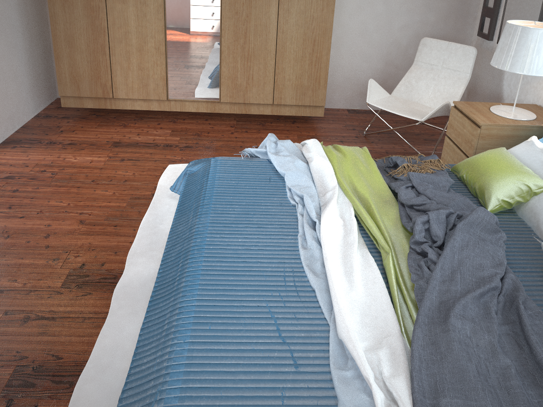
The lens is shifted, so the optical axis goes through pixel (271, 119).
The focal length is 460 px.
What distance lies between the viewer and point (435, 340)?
137cm

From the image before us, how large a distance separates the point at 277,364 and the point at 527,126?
2271mm

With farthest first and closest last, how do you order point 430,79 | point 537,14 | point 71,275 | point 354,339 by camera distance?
point 430,79 > point 537,14 > point 71,275 > point 354,339

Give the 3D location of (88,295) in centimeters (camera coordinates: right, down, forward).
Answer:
(-81, 78, 204)

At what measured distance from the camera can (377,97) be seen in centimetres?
383

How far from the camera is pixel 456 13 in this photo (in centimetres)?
424

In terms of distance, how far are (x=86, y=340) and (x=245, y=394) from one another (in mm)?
833

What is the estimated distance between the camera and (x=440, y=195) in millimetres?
2129

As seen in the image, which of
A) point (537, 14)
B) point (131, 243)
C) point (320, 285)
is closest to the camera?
point (320, 285)

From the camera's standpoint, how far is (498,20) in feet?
12.8

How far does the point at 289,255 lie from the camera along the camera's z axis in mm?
1893

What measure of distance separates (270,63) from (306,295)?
2335 mm

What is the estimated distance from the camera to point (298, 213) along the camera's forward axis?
2.13m

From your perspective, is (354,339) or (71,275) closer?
(354,339)

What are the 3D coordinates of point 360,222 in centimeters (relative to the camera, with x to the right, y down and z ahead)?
(40, 46, 208)

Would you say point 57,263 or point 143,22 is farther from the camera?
point 143,22

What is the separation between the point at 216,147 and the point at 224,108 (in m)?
0.46

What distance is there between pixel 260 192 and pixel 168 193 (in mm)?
783

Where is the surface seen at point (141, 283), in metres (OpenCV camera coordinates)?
(-0.59, 0.74, 2.09)

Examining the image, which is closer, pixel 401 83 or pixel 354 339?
pixel 354 339

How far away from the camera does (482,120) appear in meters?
2.91

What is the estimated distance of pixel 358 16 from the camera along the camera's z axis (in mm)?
4226

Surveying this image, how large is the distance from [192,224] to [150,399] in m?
0.86
